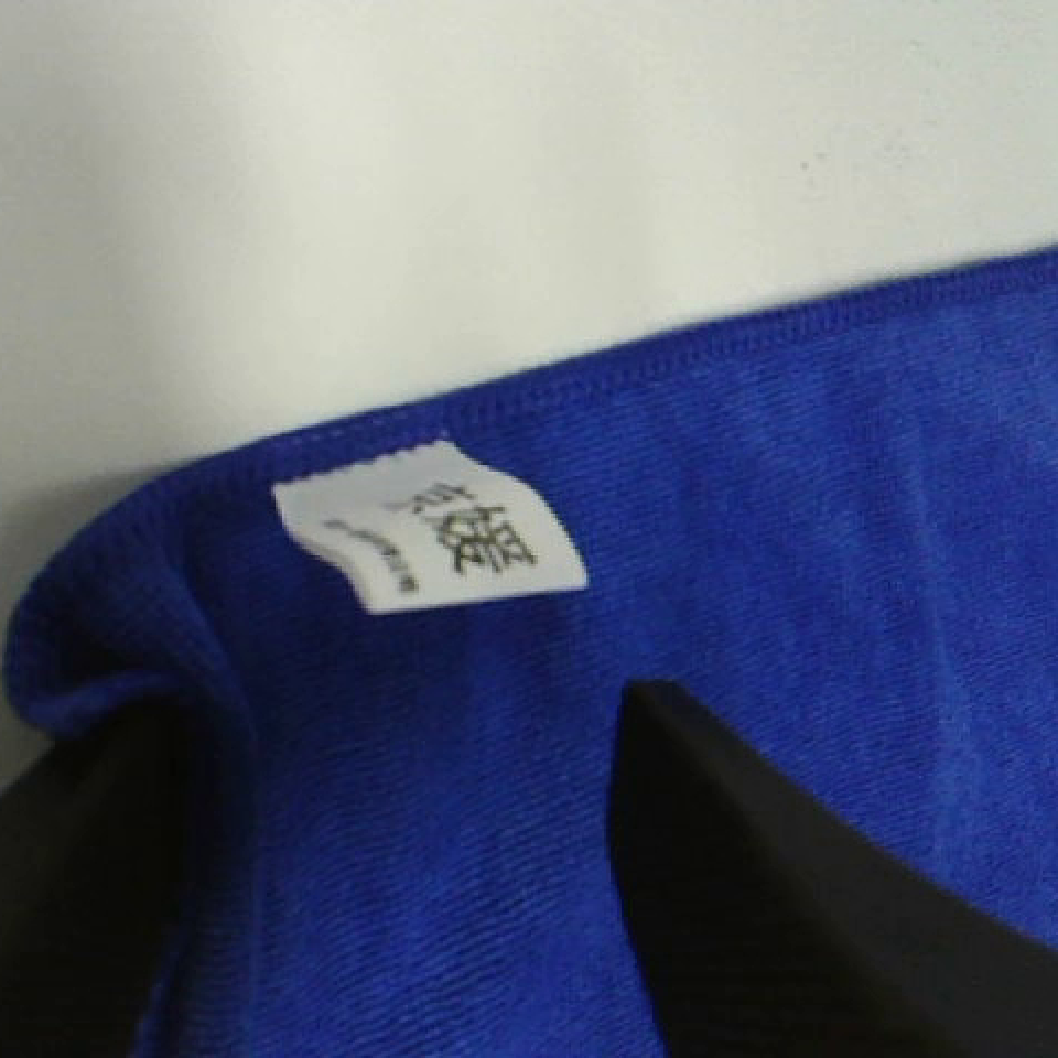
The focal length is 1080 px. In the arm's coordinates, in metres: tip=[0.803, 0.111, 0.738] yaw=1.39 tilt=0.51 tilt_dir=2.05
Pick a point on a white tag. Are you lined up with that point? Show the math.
White tag: at (428, 543)
Where the gripper would land: (338, 733)
Offset right in the picture ≈ -0.001 m
Offset up in the picture ≈ 0.025 m
Picture right, in the arm's axes = (cos(yaw), sin(yaw)) = (cos(1.39), sin(1.39)) = (0.180, 0.984)
Picture up, in the arm's axes = (-sin(yaw), cos(yaw)) = (-0.984, 0.180)
Move = offset right × picture right + offset up × picture up = -0.001 × (0.180, 0.984) + 0.025 × (-0.984, 0.180) = (-0.025, 0.004) m
Goal = tip + move = (0.803, 0.111) + (-0.025, 0.004) = (0.778, 0.115) m
Distance to move = √((-0.025)² + 0.004²) = 0.025 m
Lined up (within 0.02 m)? 0.025 ≥ 0.02, so no
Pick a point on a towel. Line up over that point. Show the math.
Towel: at (743, 530)
Where the gripper would land: (338, 733)
Offset right in the picture ≈ 0.065 m
Offset up in the picture ≈ 0.023 m
Picture right, in the arm's axes = (cos(yaw), sin(yaw)) = (cos(1.39), sin(1.39)) = (0.180, 0.984)
Picture up, in the arm's axes = (-sin(yaw), cos(yaw)) = (-0.984, 0.180)
Move = offset right × picture right + offset up × picture up = 0.065 × (0.180, 0.984) + 0.023 × (-0.984, 0.180) = (-0.011, 0.068) m
Goal = tip + move = (0.803, 0.111) + (-0.011, 0.068) = (0.792, 0.179) m
Distance to move = √((-0.011)² + 0.068²) = 0.069 m
Already lined up (within 0.02 m)? 0.069 ≥ 0.02, so no
